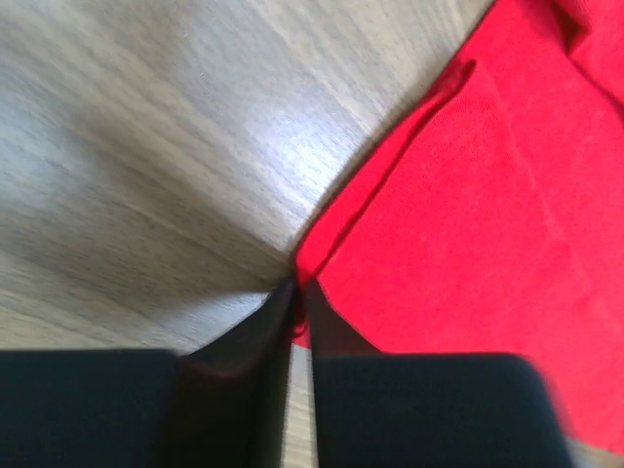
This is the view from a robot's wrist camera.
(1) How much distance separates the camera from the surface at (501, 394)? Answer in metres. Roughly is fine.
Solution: The camera's distance to the surface at (501, 394) comes out to 0.03 metres.
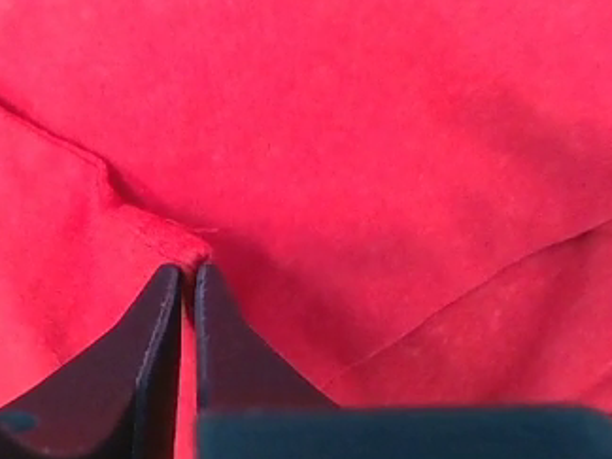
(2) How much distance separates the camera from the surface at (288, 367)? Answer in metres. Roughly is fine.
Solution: The camera's distance to the surface at (288, 367) comes out to 0.10 metres.
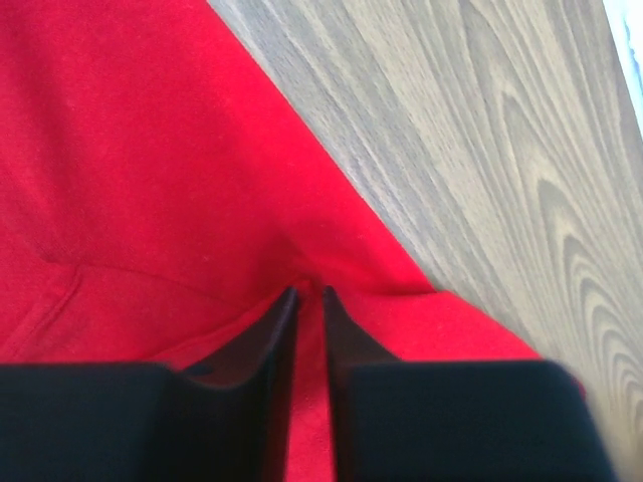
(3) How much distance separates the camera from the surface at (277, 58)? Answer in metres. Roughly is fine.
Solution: The camera's distance to the surface at (277, 58) comes out to 0.14 metres.
